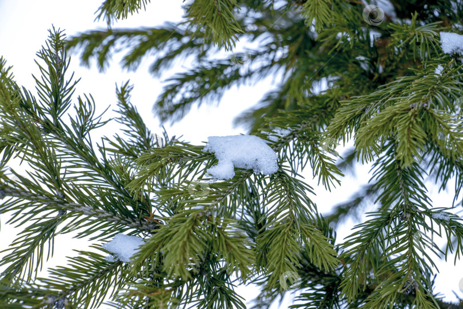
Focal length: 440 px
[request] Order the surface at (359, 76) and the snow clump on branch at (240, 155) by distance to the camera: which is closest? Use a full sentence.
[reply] Looking at the surface at (359, 76) and the snow clump on branch at (240, 155), the camera sits closer to the snow clump on branch at (240, 155).
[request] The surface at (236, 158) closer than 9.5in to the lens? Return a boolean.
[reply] false
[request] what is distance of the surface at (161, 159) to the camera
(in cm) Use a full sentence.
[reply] The surface at (161, 159) has a depth from the camera of 30.7cm.
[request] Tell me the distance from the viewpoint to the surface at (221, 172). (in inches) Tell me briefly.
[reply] The camera is separated from the surface at (221, 172) by 11.6in.
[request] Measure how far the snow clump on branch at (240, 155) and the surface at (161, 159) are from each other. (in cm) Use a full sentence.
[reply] distance from the snow clump on branch at (240, 155) to the surface at (161, 159) is roughly 5.6cm
